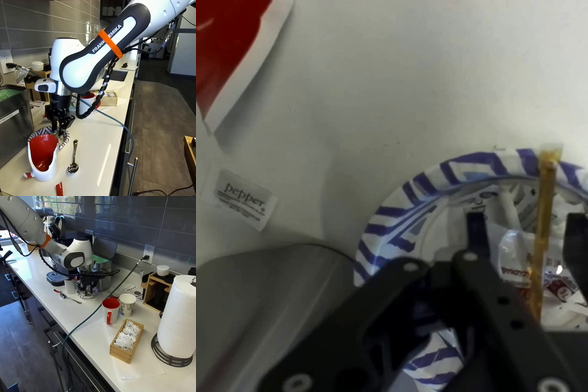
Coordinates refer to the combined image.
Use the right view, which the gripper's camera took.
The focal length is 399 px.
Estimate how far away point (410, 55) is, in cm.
17.7
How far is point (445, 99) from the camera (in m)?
0.184
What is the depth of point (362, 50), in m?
0.179
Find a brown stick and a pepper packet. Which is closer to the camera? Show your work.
Brown stick: pixel (544, 212), depth ~ 15.8 cm
Pepper packet: pixel (242, 199), depth ~ 21.7 cm
Compare the depths: 15.8 < 21.7
Closer: brown stick
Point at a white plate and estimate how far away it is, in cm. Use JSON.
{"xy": [434, 185], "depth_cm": 16.3}
